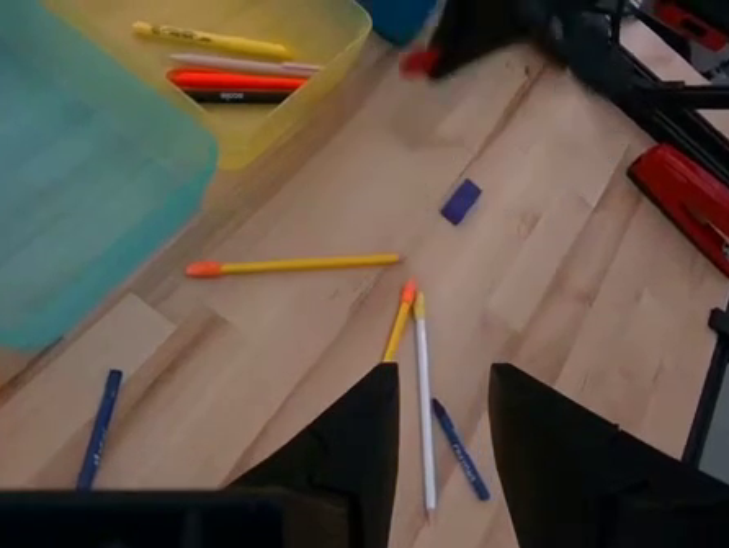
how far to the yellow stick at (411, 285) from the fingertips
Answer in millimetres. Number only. 346
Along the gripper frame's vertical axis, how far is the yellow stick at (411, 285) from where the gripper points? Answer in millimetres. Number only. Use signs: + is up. -88
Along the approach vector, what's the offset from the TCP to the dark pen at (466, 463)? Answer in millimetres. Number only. 255
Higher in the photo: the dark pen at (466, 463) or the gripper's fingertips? the gripper's fingertips
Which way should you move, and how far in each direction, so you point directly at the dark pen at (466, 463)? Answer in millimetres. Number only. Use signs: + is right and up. (+40, -211)
